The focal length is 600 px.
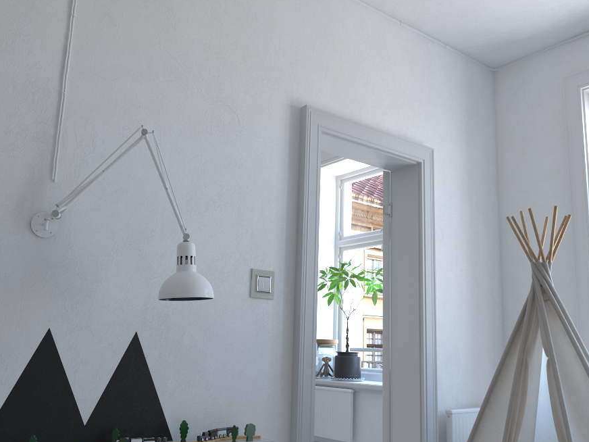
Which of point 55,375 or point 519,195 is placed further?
point 519,195

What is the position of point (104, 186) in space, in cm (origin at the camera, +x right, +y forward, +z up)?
(-73, 233, 13)

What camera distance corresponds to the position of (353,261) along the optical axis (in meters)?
5.51

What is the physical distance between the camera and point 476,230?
3738mm

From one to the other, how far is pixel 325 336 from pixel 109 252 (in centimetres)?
341

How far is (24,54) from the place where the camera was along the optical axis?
7.29ft

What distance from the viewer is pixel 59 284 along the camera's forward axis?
2172mm

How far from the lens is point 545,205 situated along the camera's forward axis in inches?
144

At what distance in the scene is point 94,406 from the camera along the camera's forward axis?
7.15 feet

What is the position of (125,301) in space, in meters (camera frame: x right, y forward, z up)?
(-0.64, 2.31, -0.31)

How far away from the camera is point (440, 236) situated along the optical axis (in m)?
3.51

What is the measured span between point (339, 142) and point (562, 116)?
60.1 inches

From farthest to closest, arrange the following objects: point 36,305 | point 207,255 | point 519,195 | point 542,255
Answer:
point 519,195 > point 542,255 > point 207,255 > point 36,305

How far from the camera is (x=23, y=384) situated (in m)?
2.05

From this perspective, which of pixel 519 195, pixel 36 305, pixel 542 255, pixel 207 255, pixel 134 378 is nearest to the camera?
pixel 36 305

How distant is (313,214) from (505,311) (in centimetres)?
164

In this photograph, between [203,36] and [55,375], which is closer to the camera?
[55,375]

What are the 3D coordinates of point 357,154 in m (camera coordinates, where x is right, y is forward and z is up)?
(0.35, 3.32, 0.37)

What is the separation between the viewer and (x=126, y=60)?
2.46 meters

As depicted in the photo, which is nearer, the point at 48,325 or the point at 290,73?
the point at 48,325

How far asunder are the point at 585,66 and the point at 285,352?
251 cm

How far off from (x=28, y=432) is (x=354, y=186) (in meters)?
4.04

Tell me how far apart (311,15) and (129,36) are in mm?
1056
